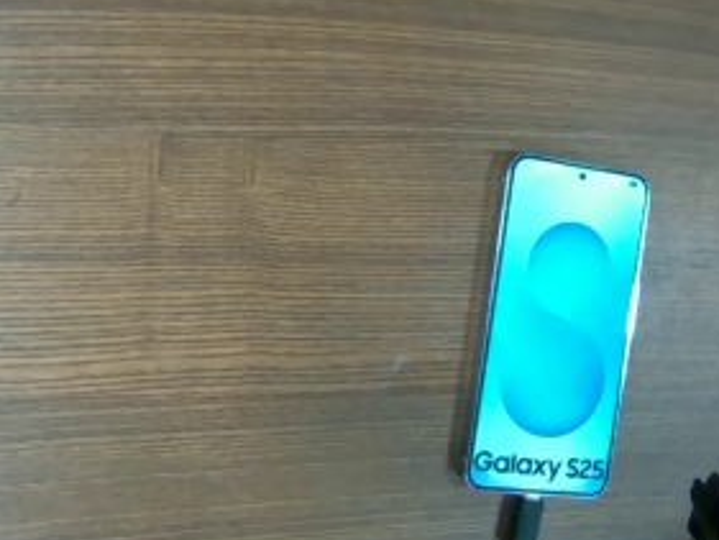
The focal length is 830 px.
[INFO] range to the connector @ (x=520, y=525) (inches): 14.9
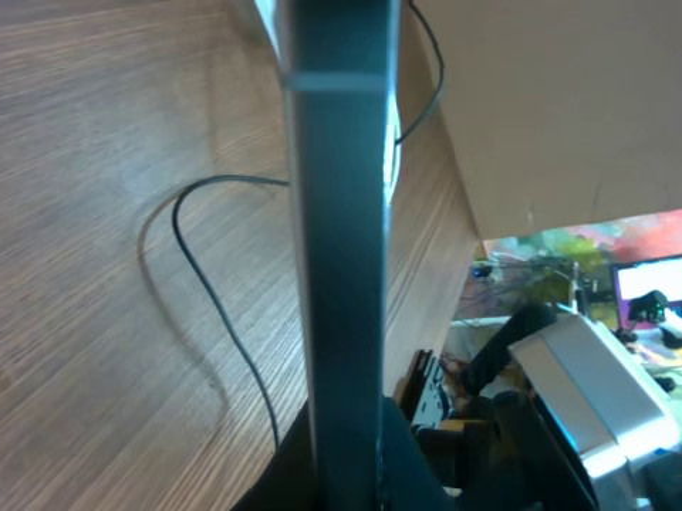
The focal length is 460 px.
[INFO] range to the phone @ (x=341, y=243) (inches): 2.0
